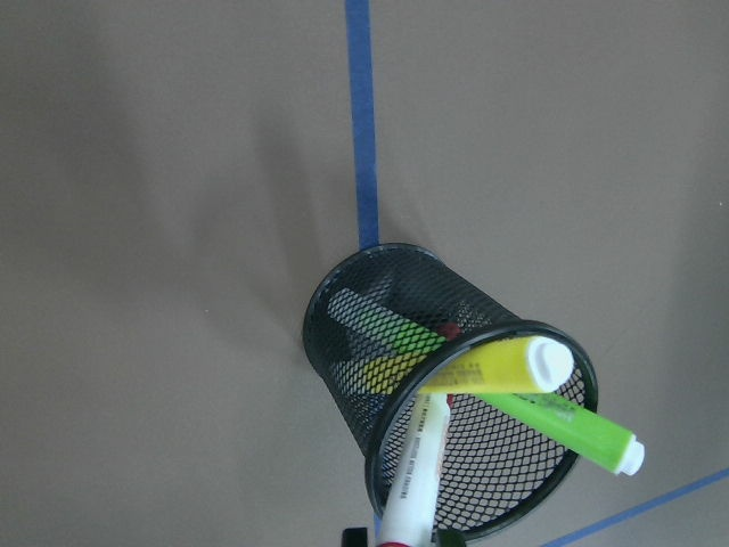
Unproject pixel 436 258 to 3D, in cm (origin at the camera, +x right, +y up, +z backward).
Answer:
(3.5, 0.9, -25.8)

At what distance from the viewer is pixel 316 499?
291mm

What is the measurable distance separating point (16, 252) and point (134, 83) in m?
0.076

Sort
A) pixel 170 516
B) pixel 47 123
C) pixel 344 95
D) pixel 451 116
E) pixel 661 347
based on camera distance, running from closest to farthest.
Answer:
pixel 47 123 → pixel 344 95 → pixel 451 116 → pixel 170 516 → pixel 661 347

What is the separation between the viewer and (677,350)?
35.4 centimetres

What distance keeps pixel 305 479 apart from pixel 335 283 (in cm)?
11.6

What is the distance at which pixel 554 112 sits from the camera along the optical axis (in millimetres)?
253

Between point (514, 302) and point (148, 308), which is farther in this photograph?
point (514, 302)

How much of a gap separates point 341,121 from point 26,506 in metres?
0.218

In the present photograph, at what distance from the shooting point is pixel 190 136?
20.1 cm

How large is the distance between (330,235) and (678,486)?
370mm

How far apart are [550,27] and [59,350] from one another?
251mm

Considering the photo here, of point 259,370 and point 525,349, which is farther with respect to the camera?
point 259,370

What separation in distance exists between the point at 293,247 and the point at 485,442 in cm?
12.0

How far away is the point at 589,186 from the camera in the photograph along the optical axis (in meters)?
0.277

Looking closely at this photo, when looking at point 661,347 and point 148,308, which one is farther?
point 661,347

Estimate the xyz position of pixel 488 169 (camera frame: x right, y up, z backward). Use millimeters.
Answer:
(59, 51, -252)

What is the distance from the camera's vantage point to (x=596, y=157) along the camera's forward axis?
272mm

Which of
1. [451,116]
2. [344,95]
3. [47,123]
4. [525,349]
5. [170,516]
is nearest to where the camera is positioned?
[525,349]

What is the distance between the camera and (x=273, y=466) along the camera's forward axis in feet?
0.894

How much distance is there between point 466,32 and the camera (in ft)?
0.734

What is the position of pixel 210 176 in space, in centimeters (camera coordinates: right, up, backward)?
(-6.1, 3.9, -20.9)

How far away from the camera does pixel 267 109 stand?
207 mm
